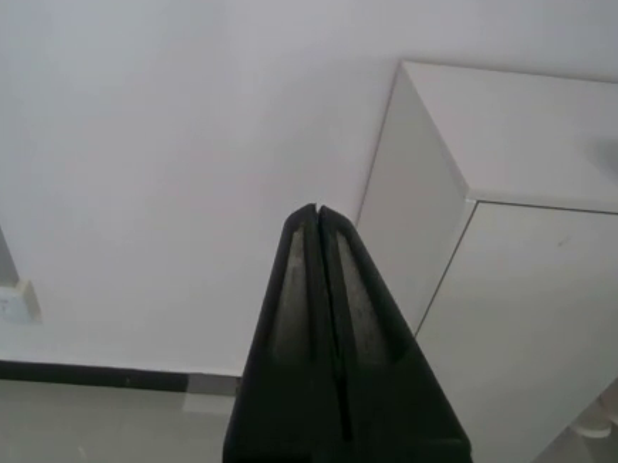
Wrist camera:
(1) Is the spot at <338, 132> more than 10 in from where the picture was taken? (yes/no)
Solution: yes
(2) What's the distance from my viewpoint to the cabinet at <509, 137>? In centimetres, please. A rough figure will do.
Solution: 40 cm.
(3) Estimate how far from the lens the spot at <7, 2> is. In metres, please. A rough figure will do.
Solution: It's 0.48 m away.
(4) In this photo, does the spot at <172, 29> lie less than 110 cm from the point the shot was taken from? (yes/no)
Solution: yes
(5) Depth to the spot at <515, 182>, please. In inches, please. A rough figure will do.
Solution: Approximately 13 in.
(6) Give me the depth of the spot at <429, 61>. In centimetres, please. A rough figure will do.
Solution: 54 cm, roughly.
